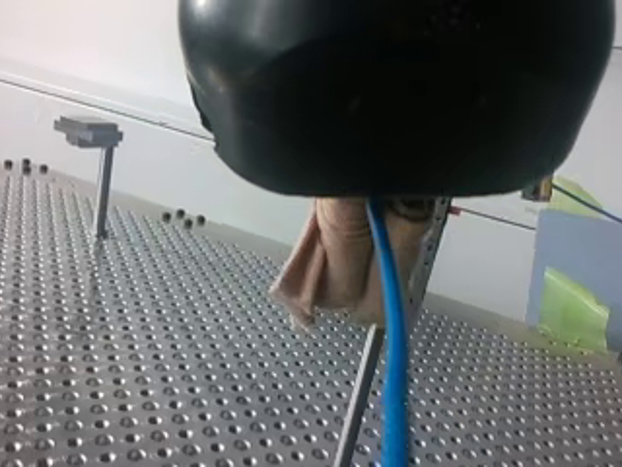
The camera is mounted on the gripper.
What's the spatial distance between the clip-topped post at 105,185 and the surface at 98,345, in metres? 0.240 metres
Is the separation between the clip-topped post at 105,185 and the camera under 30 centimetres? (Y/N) N
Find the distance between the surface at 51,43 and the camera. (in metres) 1.572 metres
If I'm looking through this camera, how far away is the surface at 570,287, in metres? 0.647 metres
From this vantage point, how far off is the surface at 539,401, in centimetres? 46.0 centimetres
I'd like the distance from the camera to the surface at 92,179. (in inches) 52.1 inches
